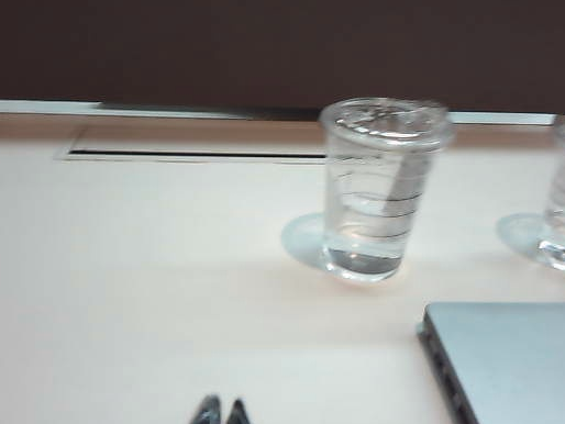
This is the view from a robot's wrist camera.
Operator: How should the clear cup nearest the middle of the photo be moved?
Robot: Gently and upright, so it doesn't spill
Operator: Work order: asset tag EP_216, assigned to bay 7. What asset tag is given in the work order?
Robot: The asset tag is EP_216.
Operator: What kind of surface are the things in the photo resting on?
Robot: A pale, smooth tabletop
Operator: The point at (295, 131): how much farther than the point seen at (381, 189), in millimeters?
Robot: 345
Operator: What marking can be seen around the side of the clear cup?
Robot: Horizontal rings
